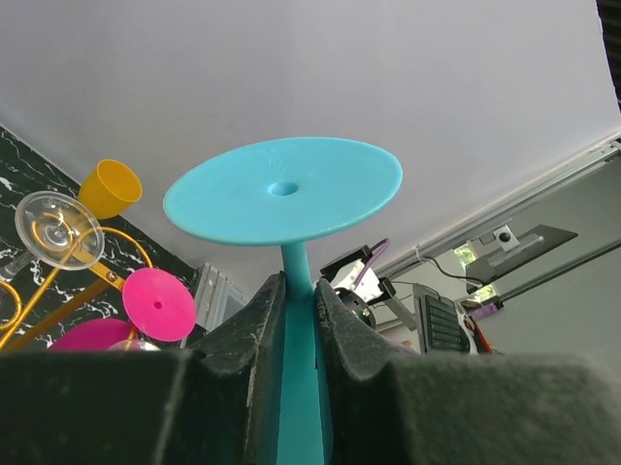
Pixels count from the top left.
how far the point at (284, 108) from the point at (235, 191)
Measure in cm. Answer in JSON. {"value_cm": 62.8}
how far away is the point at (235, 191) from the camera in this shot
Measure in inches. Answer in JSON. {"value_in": 5.4}
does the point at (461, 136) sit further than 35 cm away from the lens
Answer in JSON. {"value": true}
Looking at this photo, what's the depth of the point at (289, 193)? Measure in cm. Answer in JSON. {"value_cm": 13.9}
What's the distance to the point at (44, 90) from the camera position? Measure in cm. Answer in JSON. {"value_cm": 70.9}
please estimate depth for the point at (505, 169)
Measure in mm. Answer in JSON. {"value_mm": 822}
